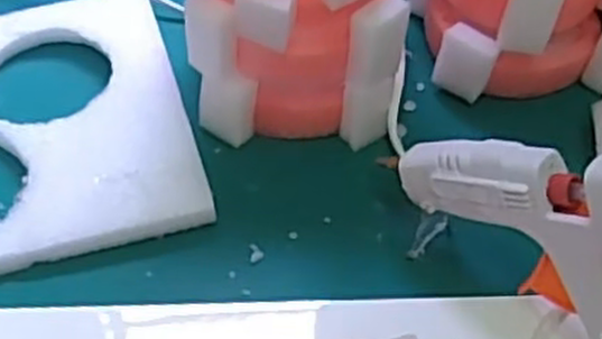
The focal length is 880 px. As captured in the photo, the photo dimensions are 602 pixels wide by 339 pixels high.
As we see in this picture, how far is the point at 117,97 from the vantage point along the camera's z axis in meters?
0.478

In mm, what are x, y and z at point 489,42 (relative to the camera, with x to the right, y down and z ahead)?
(104, -70, 485)

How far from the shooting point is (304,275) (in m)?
0.437

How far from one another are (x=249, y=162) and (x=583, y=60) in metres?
0.206

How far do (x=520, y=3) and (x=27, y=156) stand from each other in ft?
0.887

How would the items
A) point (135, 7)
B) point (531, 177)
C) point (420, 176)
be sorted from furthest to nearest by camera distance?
point (135, 7) → point (420, 176) → point (531, 177)

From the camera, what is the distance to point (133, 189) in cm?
44.2

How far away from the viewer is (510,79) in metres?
0.509

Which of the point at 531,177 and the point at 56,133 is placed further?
the point at 56,133

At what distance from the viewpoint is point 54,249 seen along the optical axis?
1.395 feet

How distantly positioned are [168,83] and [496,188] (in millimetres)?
200

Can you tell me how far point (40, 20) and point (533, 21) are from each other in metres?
0.285

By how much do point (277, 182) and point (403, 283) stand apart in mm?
85

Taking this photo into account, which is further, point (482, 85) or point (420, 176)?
point (482, 85)

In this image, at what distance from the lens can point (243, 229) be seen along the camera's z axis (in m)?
0.447

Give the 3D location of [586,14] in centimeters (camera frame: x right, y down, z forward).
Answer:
(16.5, -9.0, 50.9)

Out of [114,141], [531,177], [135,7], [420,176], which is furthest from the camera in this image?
[135,7]

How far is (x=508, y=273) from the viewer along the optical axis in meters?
0.434

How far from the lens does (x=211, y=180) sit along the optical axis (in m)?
0.464

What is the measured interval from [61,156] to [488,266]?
22.3 centimetres

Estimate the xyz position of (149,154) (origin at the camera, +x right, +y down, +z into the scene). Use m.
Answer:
(-0.079, -0.008, 0.454)

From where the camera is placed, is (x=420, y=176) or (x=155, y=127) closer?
(x=420, y=176)

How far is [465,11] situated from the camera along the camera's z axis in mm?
498
